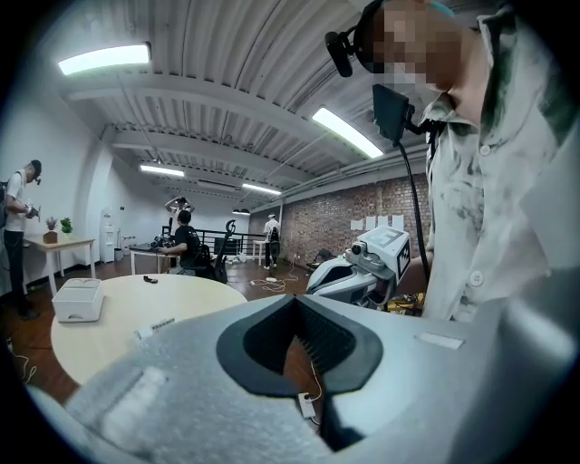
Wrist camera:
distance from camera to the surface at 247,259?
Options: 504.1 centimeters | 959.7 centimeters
504.1 centimeters
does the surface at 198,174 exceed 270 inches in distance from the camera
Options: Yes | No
No
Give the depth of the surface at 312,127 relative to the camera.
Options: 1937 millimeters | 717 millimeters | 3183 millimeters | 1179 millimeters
1937 millimeters
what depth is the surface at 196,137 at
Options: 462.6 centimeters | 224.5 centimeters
224.5 centimeters
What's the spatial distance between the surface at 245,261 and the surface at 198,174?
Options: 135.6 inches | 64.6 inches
135.6 inches
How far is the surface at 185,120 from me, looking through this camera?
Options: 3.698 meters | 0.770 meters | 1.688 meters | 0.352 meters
1.688 meters
